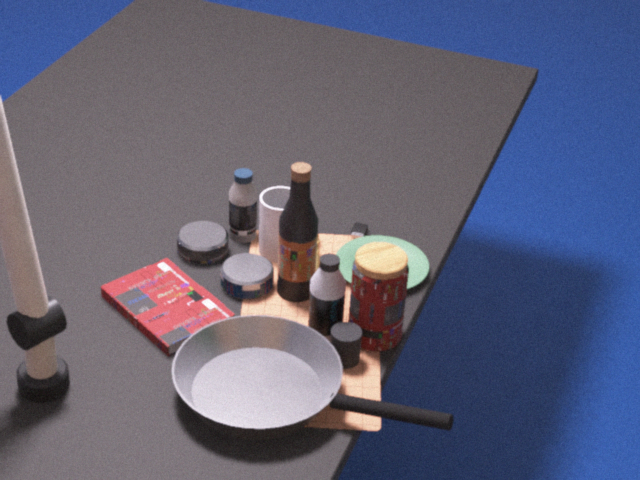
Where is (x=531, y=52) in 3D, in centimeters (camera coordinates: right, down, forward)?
(75.9, -67.3, 420.4)

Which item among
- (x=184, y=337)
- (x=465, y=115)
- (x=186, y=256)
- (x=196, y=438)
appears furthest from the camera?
(x=465, y=115)

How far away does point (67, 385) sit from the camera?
1.647 metres

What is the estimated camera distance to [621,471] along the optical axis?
99.37 inches

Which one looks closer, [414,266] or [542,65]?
[414,266]

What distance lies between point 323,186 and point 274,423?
2.053 ft

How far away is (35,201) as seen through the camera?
204.6 centimetres

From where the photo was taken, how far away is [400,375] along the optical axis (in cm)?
274.4

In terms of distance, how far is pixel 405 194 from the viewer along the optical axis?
2122 mm

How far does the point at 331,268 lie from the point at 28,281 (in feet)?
1.416

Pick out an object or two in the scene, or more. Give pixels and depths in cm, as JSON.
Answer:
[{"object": "can", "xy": [202, 242], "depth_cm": 190.9}, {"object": "cylinder", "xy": [347, 343], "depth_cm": 169.6}]

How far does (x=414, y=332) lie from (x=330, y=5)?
1.946m

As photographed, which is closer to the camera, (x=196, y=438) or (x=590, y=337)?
(x=196, y=438)

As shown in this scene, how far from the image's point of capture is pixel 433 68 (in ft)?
8.343

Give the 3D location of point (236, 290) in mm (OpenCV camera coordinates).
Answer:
(-131, 79, 1835)

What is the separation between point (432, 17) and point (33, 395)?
3.093 metres

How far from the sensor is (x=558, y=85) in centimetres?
400.2

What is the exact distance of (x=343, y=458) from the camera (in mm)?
1582
